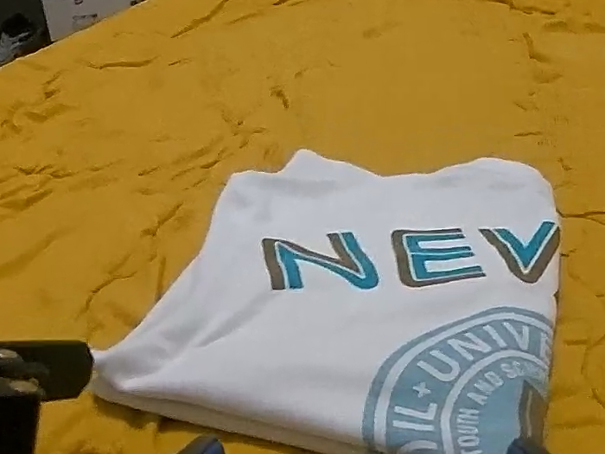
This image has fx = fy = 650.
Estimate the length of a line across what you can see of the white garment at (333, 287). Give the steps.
Physical size ≈ 22.6 cm
Endpoints: (198, 255), (552, 341)
Size in the image = sqrt((552 - 198)^2 + (341 - 255)^2) = 364 px
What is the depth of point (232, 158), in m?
0.61
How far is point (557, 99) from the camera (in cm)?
70.0
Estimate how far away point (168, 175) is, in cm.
58.9
